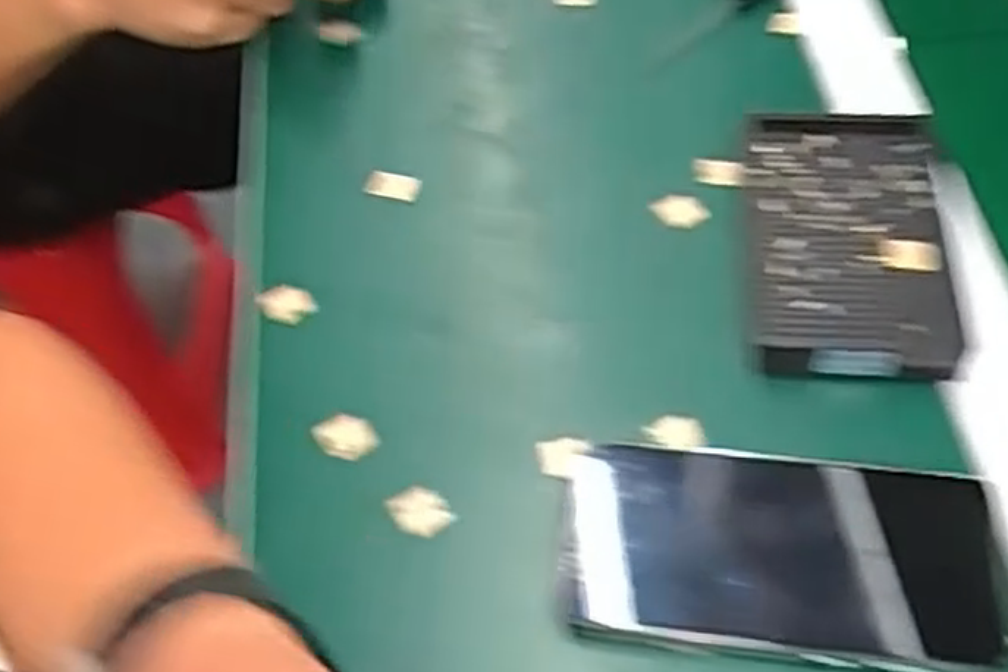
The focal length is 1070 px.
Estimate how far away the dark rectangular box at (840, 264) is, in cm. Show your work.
Edge pixels: (854, 114), (854, 378)
True size ≈ 12.1 cm
Apparent size = 378 − 114 = 264 px
Depth = focal length × true size ÷ apparent size = 1070 × 12.1 ÷ 264 = 49.0 cm
